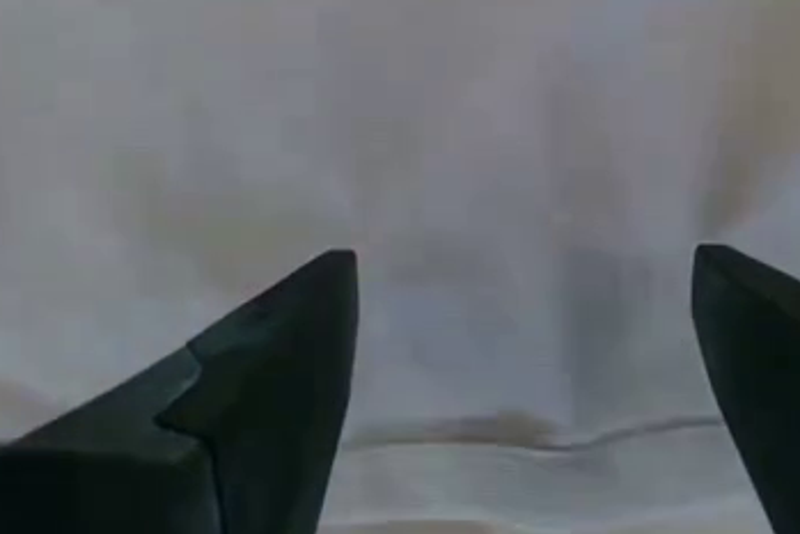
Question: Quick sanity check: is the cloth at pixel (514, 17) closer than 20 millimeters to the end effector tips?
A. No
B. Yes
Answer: A. No

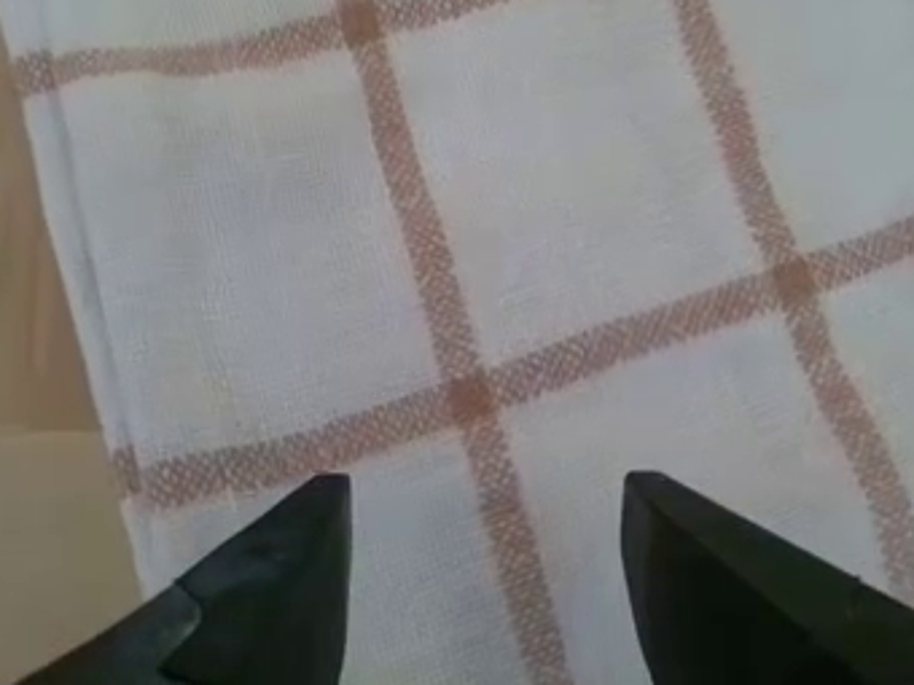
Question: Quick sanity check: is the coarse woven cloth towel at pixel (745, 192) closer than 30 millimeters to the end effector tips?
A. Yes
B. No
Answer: B. No

